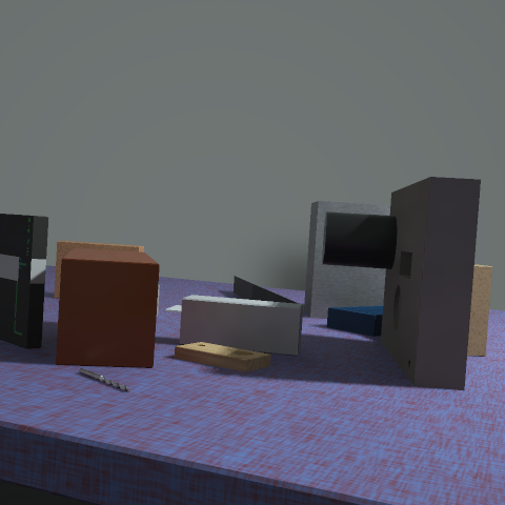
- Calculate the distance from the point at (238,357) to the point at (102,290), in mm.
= 110
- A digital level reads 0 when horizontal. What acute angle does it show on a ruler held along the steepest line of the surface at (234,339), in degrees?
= 90
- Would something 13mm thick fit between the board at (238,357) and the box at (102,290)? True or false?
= True.
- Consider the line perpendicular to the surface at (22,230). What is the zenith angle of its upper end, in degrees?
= 90
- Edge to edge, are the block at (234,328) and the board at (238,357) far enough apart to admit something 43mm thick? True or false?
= False.
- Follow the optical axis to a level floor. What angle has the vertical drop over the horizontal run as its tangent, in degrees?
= 2
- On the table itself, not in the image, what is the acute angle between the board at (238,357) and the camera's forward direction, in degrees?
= 58
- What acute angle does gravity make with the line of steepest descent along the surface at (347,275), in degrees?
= 0
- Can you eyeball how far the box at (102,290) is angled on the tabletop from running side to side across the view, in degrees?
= 78
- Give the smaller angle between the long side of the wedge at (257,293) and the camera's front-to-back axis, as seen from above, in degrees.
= 12
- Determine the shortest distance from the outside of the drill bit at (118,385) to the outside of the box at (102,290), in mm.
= 22
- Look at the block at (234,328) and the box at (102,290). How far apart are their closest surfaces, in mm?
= 29
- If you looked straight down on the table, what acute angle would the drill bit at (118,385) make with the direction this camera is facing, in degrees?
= 43
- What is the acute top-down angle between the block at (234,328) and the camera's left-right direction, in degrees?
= 8
